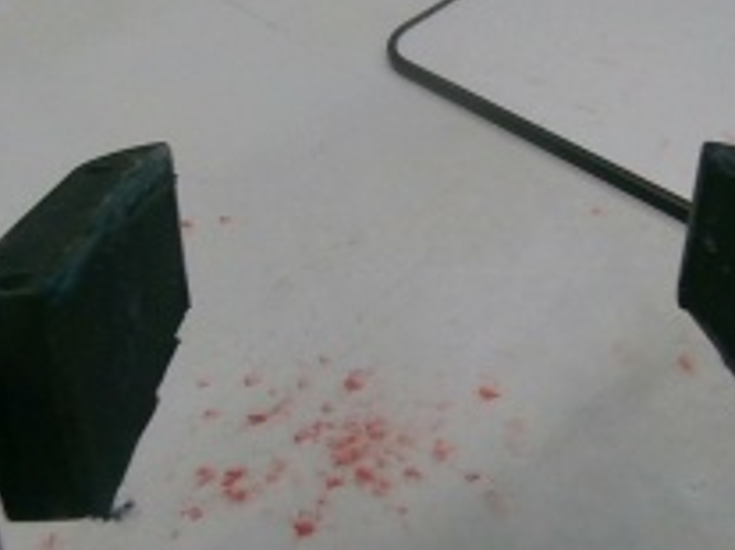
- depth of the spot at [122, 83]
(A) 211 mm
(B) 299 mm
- B
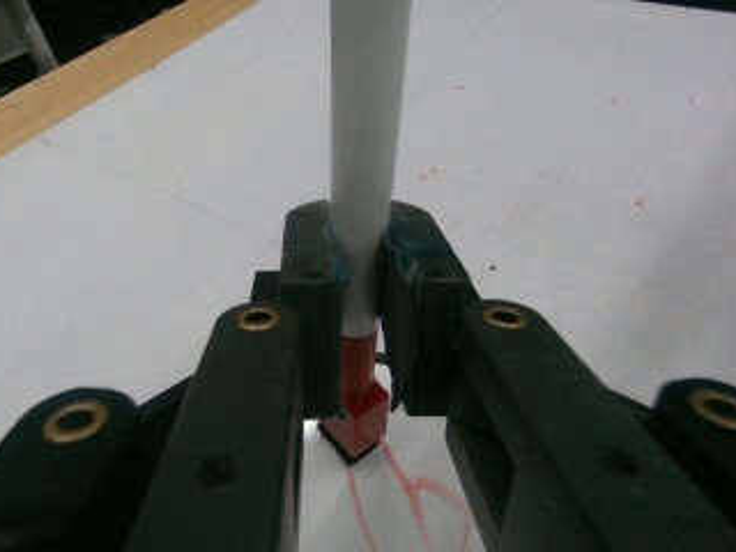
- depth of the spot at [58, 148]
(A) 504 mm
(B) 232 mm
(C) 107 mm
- B
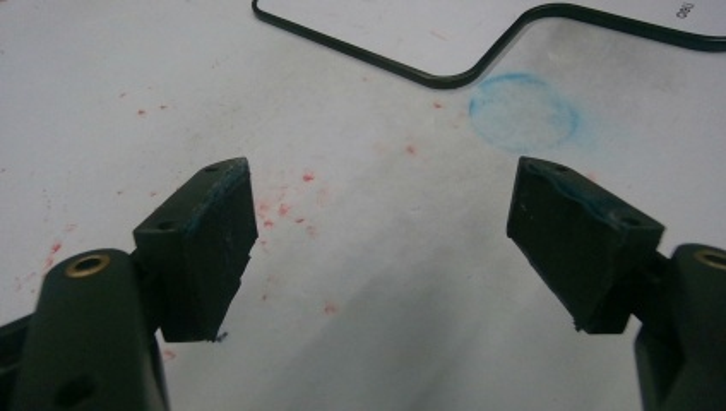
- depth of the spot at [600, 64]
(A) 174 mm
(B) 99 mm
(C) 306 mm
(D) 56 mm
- A
